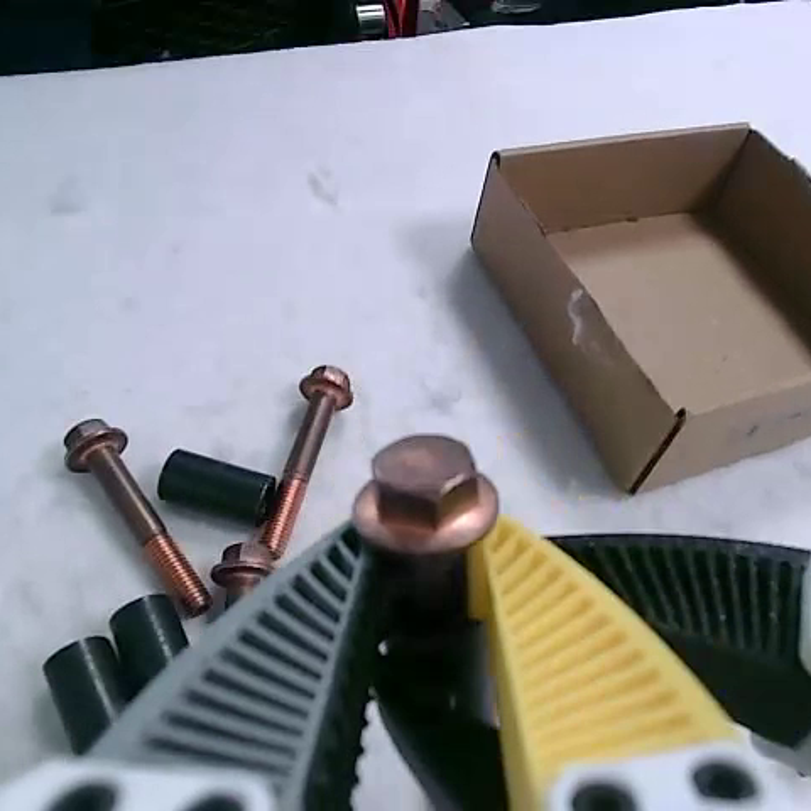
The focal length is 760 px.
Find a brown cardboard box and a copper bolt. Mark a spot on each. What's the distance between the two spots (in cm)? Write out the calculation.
Brown cardboard box: pixel (715, 321), depth: about 35.9 cm
Copper bolt: pixel (92, 443), depth: about 25.0 cm
Difference in the image plane: about 24.4 cm
Depth difference = 35.9 - 25.0 = 10.9 cm
Distance = sqrt(difference in the image plane^2 + depth difference^2) = sqrt(24.4^2 + 10.9^2) = 26.7 cm
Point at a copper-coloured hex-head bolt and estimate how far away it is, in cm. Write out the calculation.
Location: (426, 502)
Opposite edges: (425, 435), (425, 555)
Span in pixels = 555 - 435 = 120 px
Physical span: about 1.8 cm
Depth = focal length * physical span / span in pixels = 760 * 1.8 / 120 = 11.4 cm
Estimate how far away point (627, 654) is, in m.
0.09
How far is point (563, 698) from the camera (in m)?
0.09
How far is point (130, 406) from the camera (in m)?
0.28
